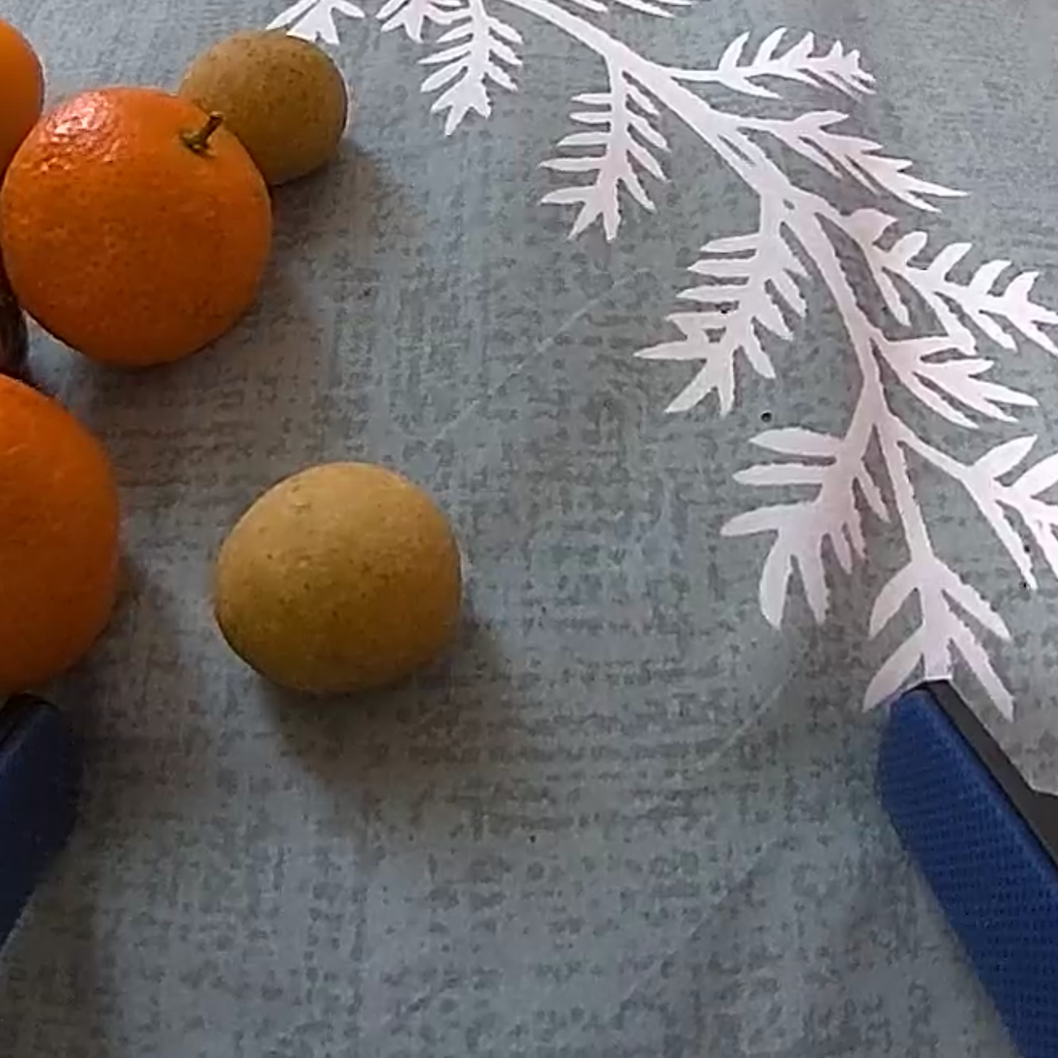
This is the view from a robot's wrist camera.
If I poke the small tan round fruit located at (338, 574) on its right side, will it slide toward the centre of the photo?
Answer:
no
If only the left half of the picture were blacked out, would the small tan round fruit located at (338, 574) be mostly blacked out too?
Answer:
yes
